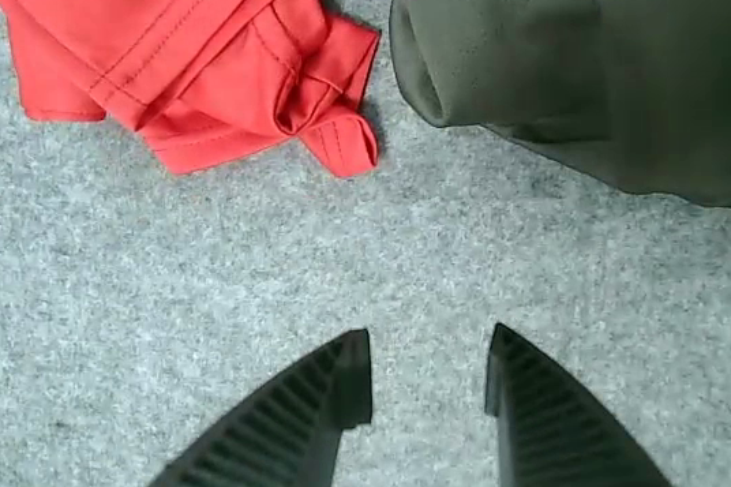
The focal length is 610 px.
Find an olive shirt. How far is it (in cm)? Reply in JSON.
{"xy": [625, 37], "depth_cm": 15.3}
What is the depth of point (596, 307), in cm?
22.1
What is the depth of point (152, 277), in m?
0.26
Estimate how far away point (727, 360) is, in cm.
21.4
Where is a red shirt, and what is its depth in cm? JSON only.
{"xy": [190, 25], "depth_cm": 20.7}
